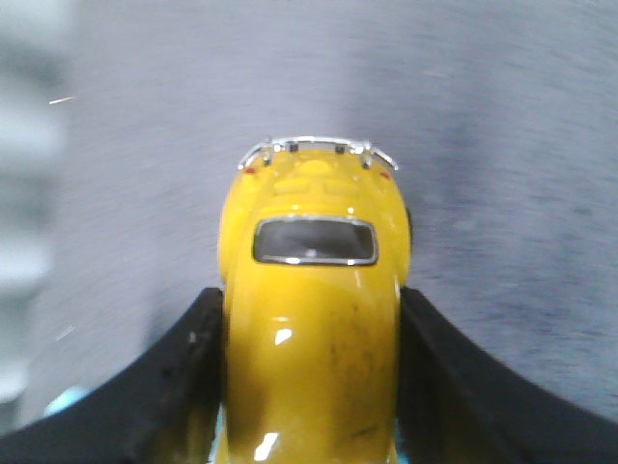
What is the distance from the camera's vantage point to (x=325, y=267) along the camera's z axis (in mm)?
92

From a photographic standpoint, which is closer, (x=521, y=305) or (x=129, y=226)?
(x=521, y=305)

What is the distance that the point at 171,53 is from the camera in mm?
369

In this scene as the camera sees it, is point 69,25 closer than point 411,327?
No

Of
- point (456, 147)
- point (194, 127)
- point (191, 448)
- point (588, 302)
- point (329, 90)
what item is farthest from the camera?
point (194, 127)

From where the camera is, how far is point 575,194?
23.6cm

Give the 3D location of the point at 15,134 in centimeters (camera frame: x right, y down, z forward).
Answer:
(-23.8, -6.3, 38.9)

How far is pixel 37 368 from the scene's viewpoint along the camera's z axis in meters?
0.414

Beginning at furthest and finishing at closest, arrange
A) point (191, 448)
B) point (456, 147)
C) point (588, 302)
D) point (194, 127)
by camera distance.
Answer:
point (194, 127), point (456, 147), point (588, 302), point (191, 448)

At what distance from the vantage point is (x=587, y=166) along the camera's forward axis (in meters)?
0.235

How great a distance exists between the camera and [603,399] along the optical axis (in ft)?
0.734

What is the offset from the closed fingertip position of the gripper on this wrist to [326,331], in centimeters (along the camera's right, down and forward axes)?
(0.4, -1.1, -2.9)

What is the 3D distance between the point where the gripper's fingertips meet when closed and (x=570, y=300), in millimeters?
173

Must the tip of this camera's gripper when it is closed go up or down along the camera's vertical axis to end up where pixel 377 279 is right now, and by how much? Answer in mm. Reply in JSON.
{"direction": "up", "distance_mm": 20}

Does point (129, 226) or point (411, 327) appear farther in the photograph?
point (129, 226)

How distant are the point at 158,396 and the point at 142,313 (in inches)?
12.47

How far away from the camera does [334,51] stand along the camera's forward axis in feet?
0.999

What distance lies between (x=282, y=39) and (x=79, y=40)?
0.207 meters

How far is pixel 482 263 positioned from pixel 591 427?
0.201 meters

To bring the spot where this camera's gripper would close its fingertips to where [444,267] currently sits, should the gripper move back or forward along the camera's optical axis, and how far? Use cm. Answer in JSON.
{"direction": "forward", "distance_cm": 14.6}

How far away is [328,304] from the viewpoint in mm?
88

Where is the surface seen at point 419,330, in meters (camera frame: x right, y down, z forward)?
(0.021, 0.022, 0.090)

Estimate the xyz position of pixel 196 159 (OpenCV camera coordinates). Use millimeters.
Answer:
(-83, -40, 351)

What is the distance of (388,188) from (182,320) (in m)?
0.056

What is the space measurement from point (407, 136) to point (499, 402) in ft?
0.741

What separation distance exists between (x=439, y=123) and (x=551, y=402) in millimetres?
221

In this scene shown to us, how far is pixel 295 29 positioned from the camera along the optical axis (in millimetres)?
318
